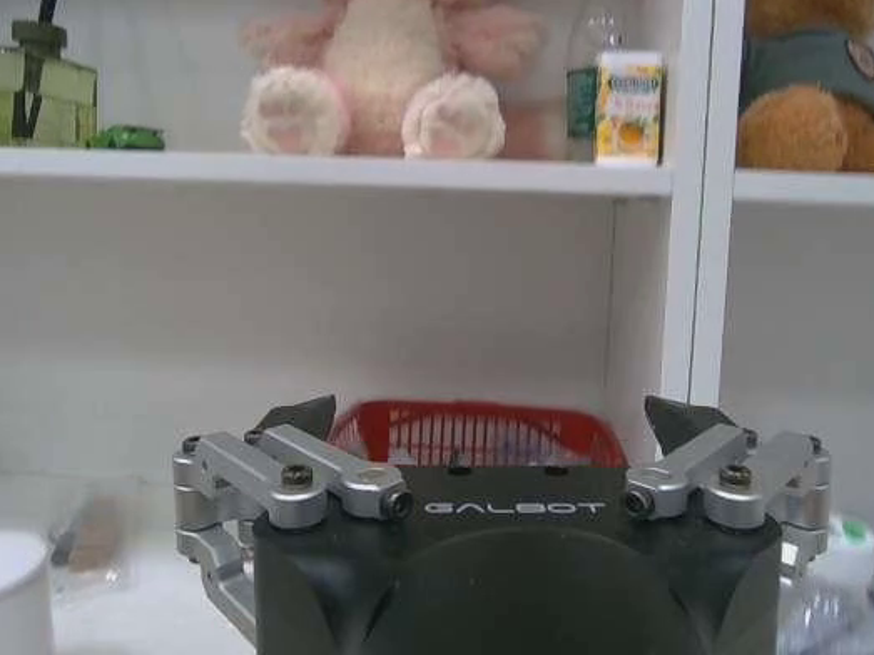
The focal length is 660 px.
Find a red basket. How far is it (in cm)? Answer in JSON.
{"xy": [421, 433], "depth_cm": 67.8}
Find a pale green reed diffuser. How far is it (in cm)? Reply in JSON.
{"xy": [35, 94], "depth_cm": 54.9}
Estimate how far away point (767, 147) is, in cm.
43.2
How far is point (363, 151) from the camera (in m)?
0.53
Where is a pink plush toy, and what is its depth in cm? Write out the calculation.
Position in the image: (380, 74)
Edges: (291, 16), (538, 23)
Apparent size = sqrt((538 - 291)^2 + (23 - 16)^2) = 247 px
Real size ≈ 20.8 cm
Depth = focal length * real size / apparent size = 660 * 20.8 / 247 = 55.6 cm
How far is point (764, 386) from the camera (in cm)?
66.7
